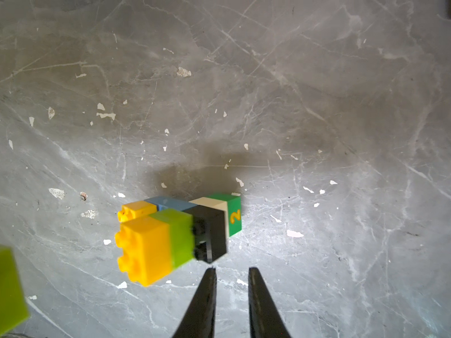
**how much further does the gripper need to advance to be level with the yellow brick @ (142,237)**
2 cm

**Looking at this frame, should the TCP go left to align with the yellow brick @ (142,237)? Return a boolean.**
true

